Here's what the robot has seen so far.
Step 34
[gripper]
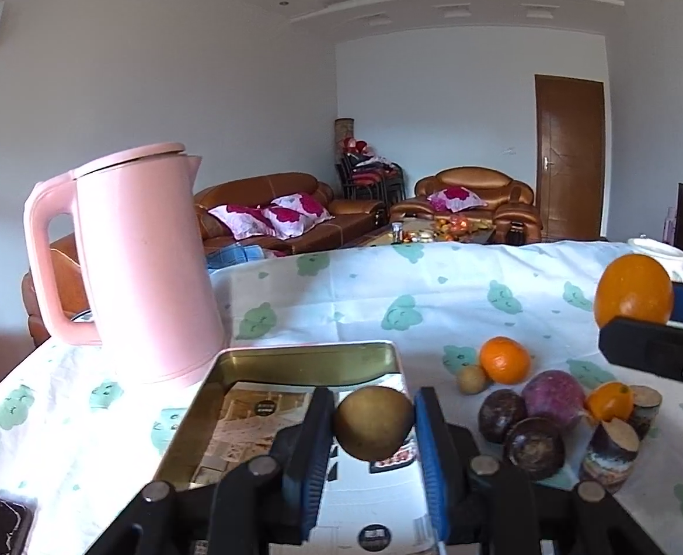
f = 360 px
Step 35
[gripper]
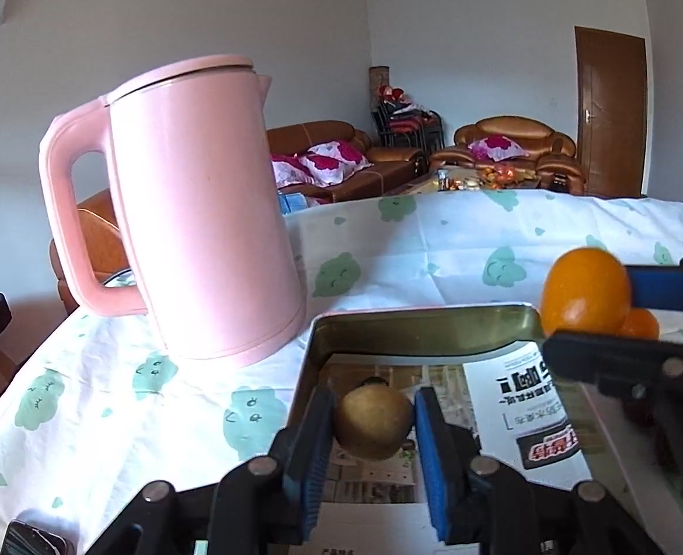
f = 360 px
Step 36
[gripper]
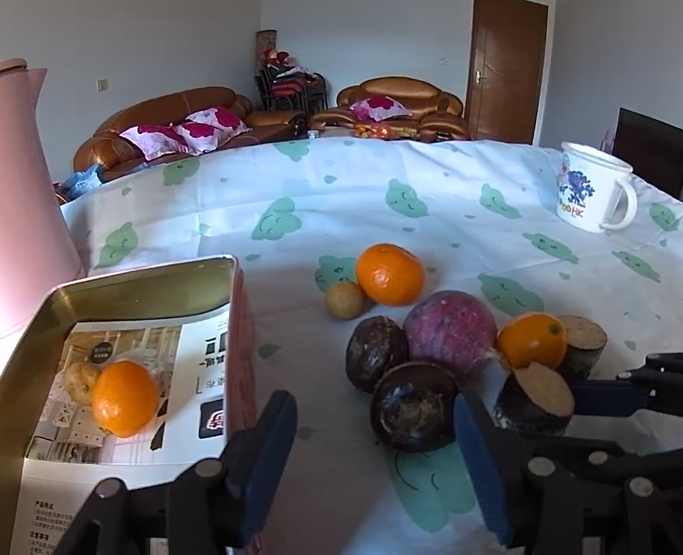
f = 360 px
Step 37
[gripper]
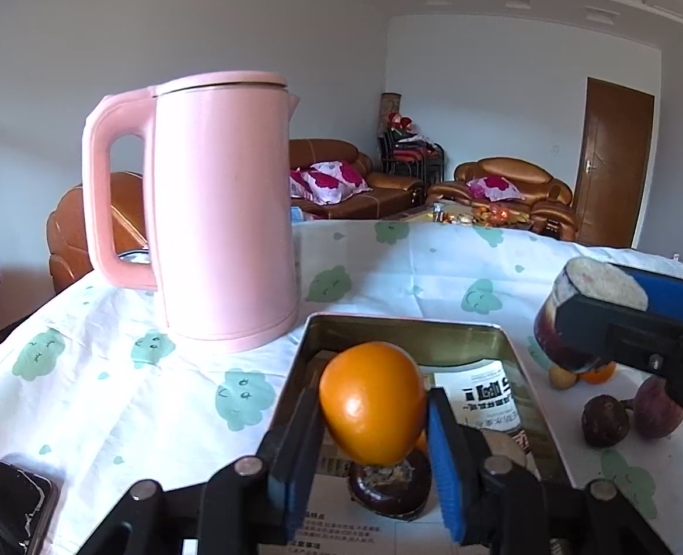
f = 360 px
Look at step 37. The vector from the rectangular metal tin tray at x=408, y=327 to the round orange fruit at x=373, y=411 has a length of 6.7 in.
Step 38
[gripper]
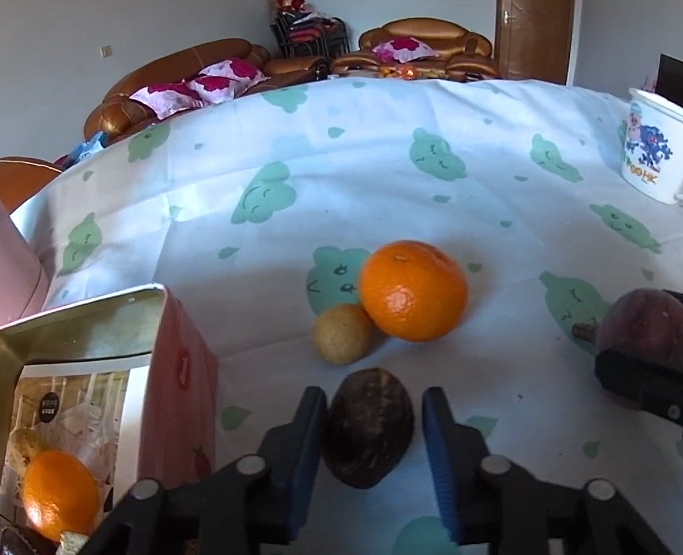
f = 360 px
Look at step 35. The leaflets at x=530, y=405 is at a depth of 7.3 in.
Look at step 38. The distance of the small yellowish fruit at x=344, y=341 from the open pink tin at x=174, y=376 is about 2.6 in.
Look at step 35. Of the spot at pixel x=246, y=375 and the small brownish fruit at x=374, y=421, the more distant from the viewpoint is the spot at pixel x=246, y=375.
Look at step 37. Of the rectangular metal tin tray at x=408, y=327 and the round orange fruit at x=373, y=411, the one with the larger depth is the rectangular metal tin tray.
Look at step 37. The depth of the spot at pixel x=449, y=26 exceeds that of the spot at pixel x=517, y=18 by 19.1 in.
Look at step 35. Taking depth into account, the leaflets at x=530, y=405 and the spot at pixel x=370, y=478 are 4.2 in apart.
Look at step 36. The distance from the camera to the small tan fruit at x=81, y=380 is 6.2 in.
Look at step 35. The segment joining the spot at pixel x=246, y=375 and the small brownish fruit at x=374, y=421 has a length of 7.0 in.
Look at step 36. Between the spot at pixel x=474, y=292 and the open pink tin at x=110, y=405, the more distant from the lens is the spot at pixel x=474, y=292.
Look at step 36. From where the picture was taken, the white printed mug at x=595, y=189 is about 13.1 in away.
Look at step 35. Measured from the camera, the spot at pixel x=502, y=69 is 132.0 in away.
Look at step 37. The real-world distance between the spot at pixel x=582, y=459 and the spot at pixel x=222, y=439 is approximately 9.4 in.
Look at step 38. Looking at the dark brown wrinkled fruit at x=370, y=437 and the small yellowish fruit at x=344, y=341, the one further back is the small yellowish fruit.
